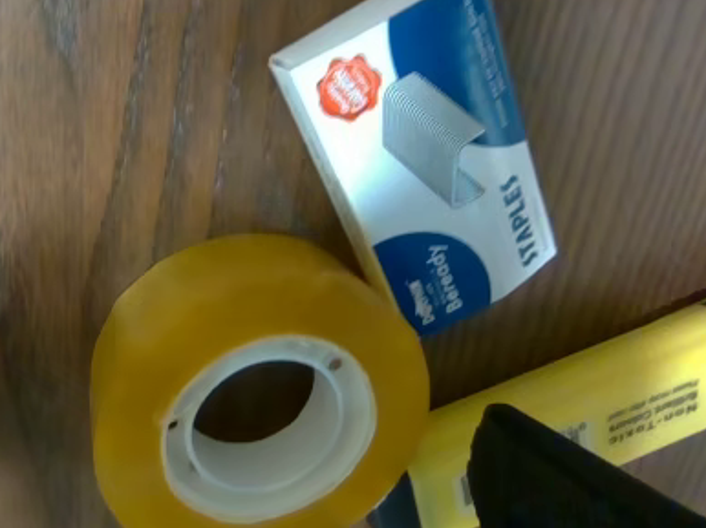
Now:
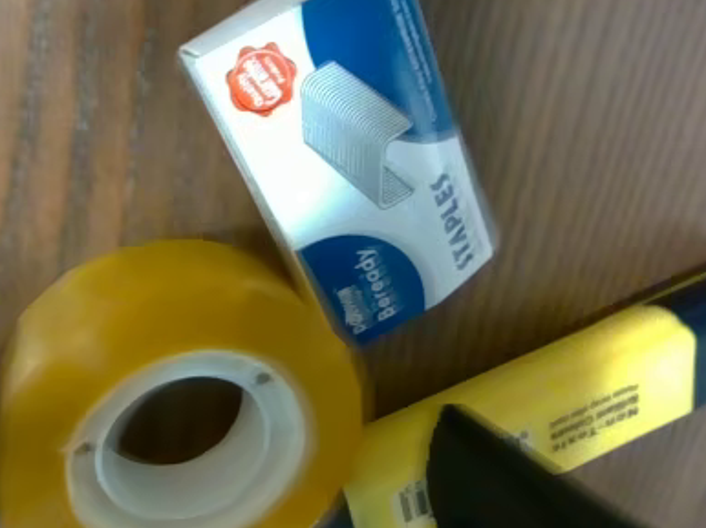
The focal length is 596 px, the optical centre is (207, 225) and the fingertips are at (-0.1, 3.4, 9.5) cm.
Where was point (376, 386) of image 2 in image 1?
[438, 376]
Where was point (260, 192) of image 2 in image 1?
[342, 192]
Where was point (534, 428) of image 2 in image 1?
[593, 420]
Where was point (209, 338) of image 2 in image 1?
[288, 325]
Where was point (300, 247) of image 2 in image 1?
[376, 243]
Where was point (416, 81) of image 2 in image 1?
[489, 90]
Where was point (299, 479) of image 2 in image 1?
[367, 459]
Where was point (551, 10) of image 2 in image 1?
[617, 18]
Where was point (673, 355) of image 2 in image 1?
out of view
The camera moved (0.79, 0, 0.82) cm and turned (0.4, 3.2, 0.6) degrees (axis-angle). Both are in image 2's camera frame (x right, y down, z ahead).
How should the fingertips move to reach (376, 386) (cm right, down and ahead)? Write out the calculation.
Match in image 1: (438, 376)
Lens distortion: small, but the point shifts too little to triangulate reliably
Depth by eye ≈ 11.5 cm
Right of the camera = (x - centre x) * depth / focal length = (376 - 207) * 11.5 / 596 = 3.3 cm
Down from the camera = (y - centre y) * depth / focal length = (386 - 225) * 11.5 / 596 = 3.1 cm
From the fingertips = (right, down, depth) - fingertips = (3.3, 3.1, 11.5) - (-0.1, 3.4, 9.5) = (3.4, -0.3, 2.0) cm
Between the fingers? no
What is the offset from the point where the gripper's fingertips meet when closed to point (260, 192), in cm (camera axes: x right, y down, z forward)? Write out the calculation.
Match in image 1: (342, 192)
Lens distortion: small
With the camera's turn undone = (342, 192) rotated by (-0.4, -3.2, -0.6) degrees = (307, 195)
Parallax in x = 307 - 260 = 47 px
Pixels from centre = 307 - 207 = 100 px
Depth = (focal length * move right - pixels from centre * move ahead) / parallax = (596 * 0.79 - 100 * 0.82) / 47 = (470.84 - 82) / 47 = 388.84 / 47 = 8.3 cm
Right of the camera = (x - centre x) * depth / focal length = (260 - 207) * 8.3 / 596 = 0.7 cm
Down from the camera = (y - centre y) * depth / focal length = (192 - 225) * 8.3 / 596 = -0.5 cm
From the fingertips = (right, down, depth) - fingertips = (0.7, -0.5, 8.3) - (-0.1, 3.4, 9.5) = (0.8, -3.9, -1.2) cm
Between the fingers? no
